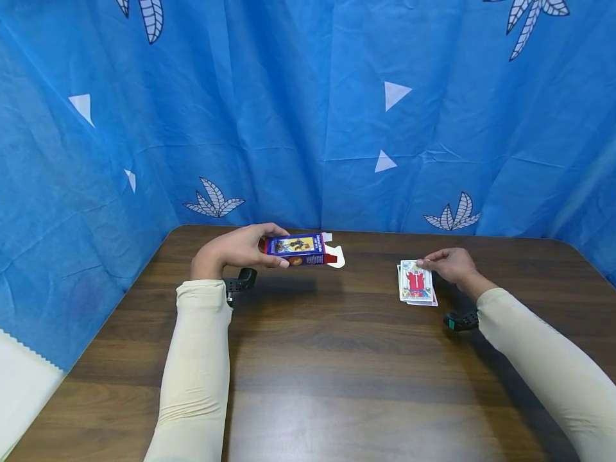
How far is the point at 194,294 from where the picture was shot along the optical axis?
400 mm

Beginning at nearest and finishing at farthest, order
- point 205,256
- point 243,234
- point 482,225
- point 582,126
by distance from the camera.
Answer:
point 205,256 → point 243,234 → point 582,126 → point 482,225

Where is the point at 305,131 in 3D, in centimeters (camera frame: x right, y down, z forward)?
(-0.4, -21.0, 55.9)

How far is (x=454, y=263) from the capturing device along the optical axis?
534mm

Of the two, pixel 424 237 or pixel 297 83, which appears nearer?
pixel 297 83

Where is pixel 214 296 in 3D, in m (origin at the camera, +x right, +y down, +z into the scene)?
(-0.128, 0.099, 0.404)

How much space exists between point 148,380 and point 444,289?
57.1 cm

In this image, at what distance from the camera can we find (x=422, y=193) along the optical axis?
667 millimetres

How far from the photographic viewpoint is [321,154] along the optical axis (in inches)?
23.10

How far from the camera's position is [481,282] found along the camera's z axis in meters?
0.477

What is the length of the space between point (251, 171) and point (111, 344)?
43.8 centimetres

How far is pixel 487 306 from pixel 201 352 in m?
0.419

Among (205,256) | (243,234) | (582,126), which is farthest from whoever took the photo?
(582,126)

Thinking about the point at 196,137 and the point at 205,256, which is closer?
the point at 205,256

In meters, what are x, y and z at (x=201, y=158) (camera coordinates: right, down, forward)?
(-0.232, -0.174, 0.646)

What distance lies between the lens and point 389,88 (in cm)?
52.0

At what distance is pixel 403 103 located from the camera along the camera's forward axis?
0.545 m

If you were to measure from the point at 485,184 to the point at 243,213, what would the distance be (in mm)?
576

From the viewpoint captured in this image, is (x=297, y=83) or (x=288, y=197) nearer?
(x=297, y=83)

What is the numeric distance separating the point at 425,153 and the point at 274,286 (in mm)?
438

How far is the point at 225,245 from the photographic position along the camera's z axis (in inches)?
17.17

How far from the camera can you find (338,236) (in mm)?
724

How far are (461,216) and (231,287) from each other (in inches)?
21.92
